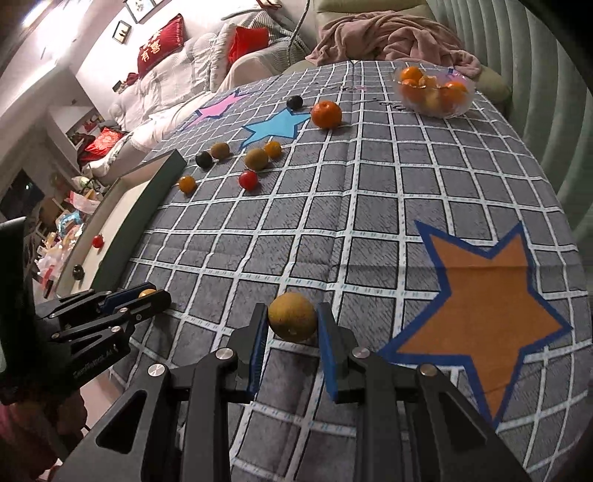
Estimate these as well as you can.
Would the blue star at <282, 124> have a bigger row number than the brown fruit at <291, 313> in an image array where row 0 is the top? no
To list the orange star at <474, 332> after the brown fruit at <291, 313> when naming things across the image from one edge to the other, which edge, right or left, do you begin at? left
Seen from the camera, in which direction would pushing the orange star at <474, 332> sideways never bring it nearer to the brown fruit at <291, 313>: left or right? right
If an ultrasonic sensor beside the lens pinged both, which echo would return last: the blue star at <282, 124> or the orange star at <474, 332>? the blue star
